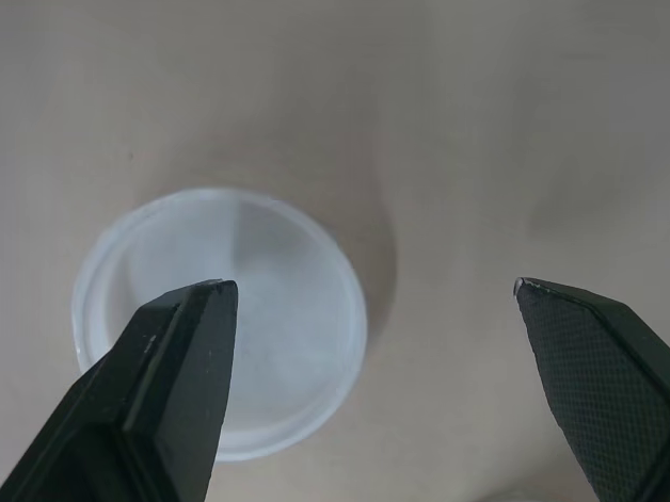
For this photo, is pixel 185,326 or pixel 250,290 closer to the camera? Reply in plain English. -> I'd say pixel 185,326.
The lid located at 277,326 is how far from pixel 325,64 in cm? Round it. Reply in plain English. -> Just about 7 centimeters.
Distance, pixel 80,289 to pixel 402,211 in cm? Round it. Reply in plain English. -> The distance is about 9 centimeters.
